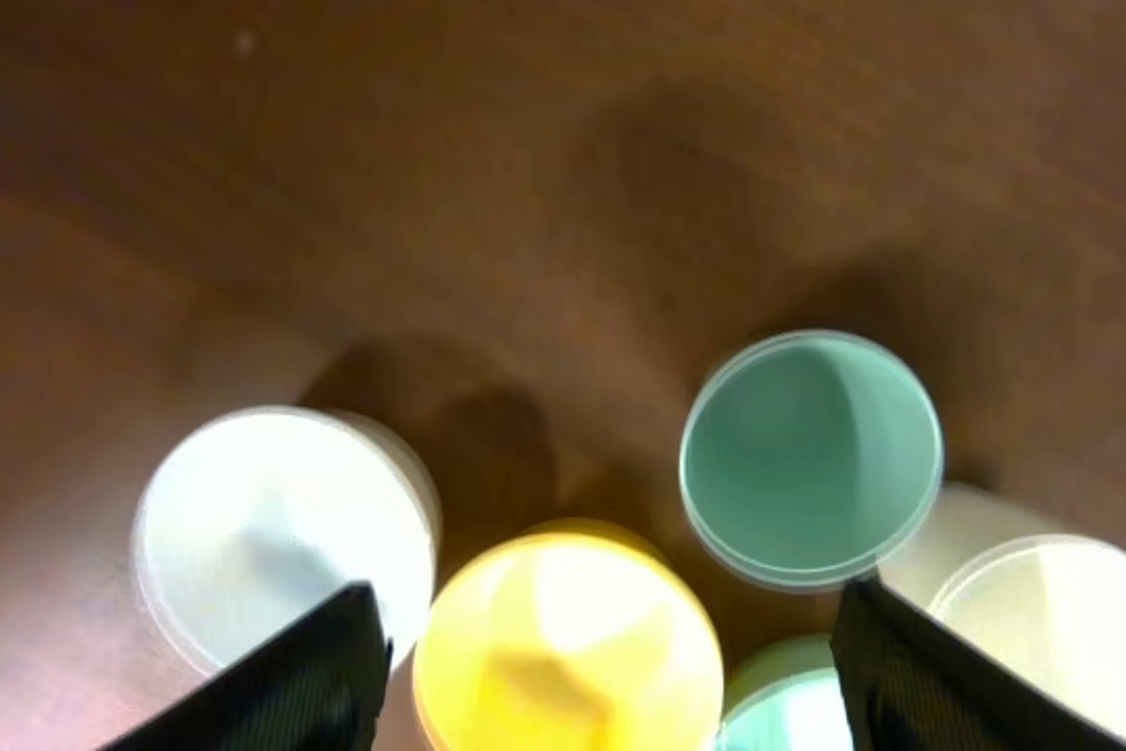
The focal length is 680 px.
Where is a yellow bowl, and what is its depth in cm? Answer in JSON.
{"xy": [566, 649], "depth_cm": 31.2}
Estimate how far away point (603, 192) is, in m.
0.284
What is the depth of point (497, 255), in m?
0.291
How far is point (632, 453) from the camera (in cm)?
29.9
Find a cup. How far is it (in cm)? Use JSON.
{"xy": [812, 447], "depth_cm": 28.2}
